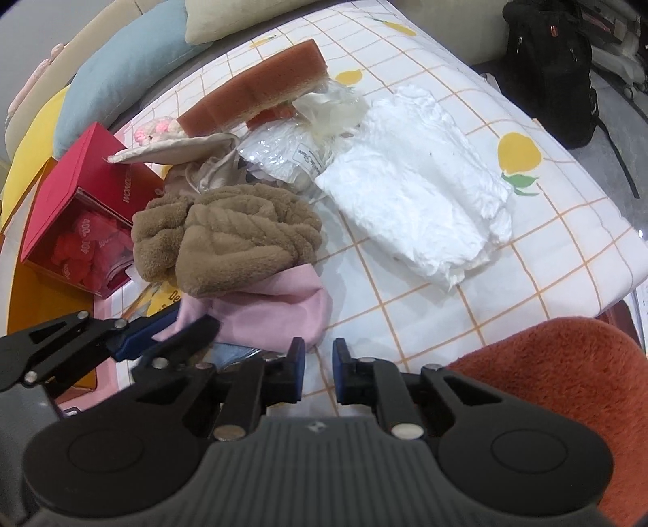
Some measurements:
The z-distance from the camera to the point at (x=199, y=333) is 0.16m.
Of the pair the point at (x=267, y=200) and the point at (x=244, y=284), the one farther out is the point at (x=267, y=200).
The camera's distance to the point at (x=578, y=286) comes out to 0.15m.
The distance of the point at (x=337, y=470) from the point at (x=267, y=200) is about 0.17m.
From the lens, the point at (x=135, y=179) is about 0.26m away.
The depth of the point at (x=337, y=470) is 0.04m.
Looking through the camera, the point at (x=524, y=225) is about 0.17m away.
